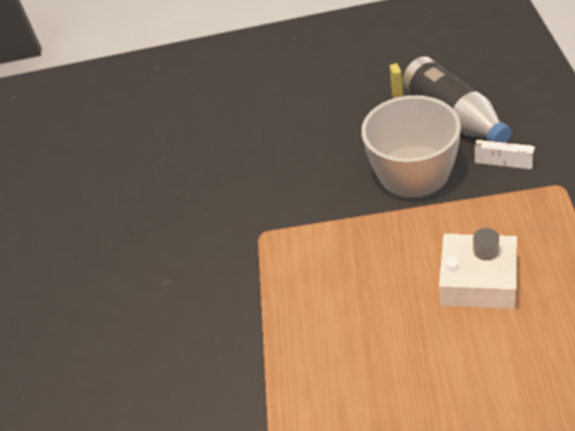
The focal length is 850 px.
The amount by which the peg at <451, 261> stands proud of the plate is 10mm.
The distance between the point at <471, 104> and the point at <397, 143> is 109mm.
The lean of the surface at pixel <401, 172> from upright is 7°.
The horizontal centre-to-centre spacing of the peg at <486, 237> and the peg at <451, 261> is 45mm.
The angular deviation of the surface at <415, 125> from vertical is 12°.
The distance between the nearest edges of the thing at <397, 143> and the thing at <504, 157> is 26mm.
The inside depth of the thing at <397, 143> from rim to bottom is 70mm.
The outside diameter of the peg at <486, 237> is 30mm.
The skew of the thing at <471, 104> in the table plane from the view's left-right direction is 58°.
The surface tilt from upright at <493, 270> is 90°.
